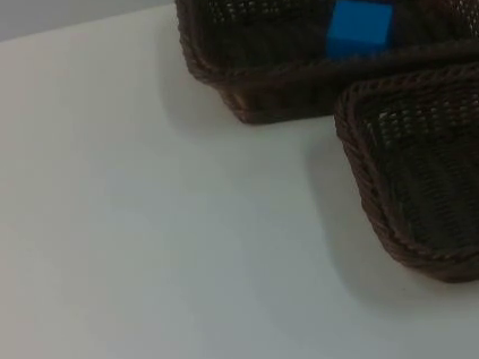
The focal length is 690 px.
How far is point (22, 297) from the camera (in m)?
0.49
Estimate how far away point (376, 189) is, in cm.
46.5
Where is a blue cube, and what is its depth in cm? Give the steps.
Position in the image: (360, 25)
Edge pixels: (329, 28), (390, 34)
Apparent size = sqrt((390 - 329)**2 + (34 - 28)**2) = 61 px
Actual size ~ 5.1 cm
Depth = focal length * actual size / apparent size = 690 * 5.1 / 61 = 57.7 cm
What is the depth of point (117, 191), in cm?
55.6
